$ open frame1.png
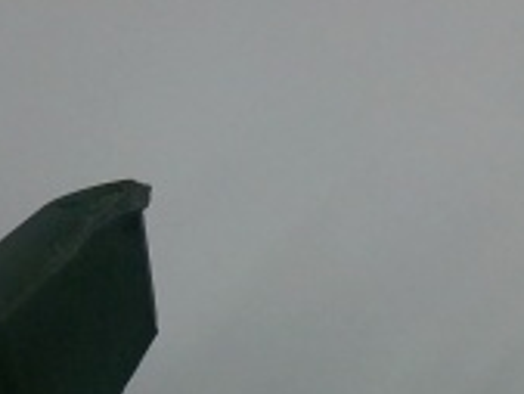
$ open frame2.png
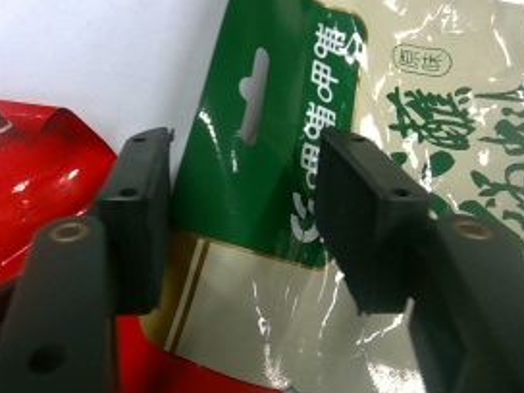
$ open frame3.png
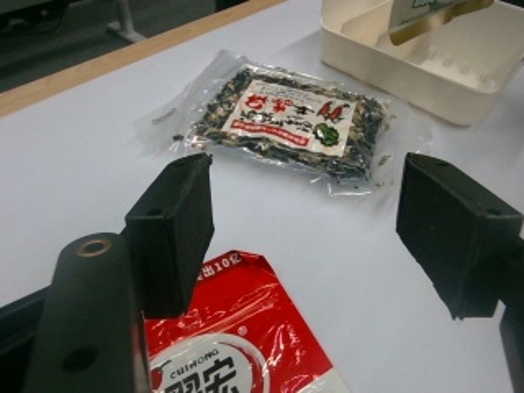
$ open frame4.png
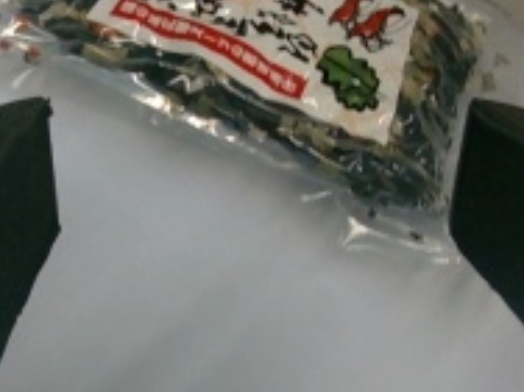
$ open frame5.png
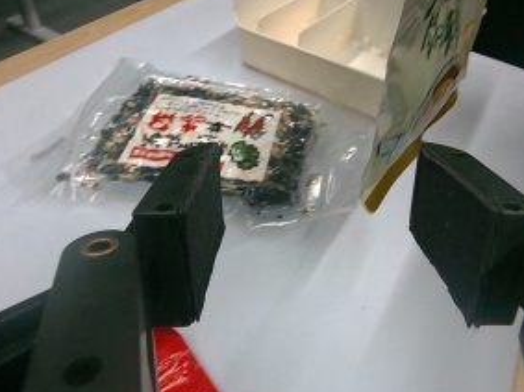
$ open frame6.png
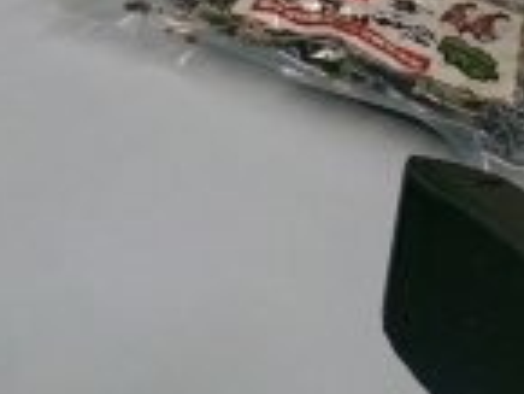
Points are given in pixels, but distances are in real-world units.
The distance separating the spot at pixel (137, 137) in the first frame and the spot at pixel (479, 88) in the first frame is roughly 14.2 centimetres.
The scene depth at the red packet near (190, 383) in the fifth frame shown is 23.2 centimetres.
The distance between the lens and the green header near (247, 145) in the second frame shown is 9.4 centimetres.
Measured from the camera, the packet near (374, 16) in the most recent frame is 36.5 centimetres away.
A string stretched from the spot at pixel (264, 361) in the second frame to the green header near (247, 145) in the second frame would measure 5.2 centimetres.
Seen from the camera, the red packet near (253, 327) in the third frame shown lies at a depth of 23.3 centimetres.
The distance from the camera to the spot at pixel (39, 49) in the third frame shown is 175.3 centimetres.
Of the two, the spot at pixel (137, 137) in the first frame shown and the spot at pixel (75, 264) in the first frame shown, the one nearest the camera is the spot at pixel (75, 264) in the first frame shown.
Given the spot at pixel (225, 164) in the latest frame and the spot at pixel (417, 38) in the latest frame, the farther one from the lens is the spot at pixel (417, 38) in the latest frame.
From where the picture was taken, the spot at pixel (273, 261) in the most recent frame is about 25.5 centimetres away.
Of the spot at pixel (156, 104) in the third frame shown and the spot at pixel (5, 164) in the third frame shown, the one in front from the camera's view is the spot at pixel (5, 164) in the third frame shown.
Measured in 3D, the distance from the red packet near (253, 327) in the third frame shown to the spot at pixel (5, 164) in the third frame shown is 26.7 centimetres.
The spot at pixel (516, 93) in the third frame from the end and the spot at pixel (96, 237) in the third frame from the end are 19.5 centimetres apart.
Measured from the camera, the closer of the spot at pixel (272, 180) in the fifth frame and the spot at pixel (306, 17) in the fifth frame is the spot at pixel (272, 180) in the fifth frame.
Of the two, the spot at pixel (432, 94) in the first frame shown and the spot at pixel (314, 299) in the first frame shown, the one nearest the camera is the spot at pixel (314, 299) in the first frame shown.
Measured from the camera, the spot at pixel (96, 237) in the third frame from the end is 18.6 centimetres away.
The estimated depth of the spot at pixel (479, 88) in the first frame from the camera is 28.0 centimetres.
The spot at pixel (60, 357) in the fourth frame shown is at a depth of 16.3 centimetres.
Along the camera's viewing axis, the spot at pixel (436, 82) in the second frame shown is 13.3 centimetres out.
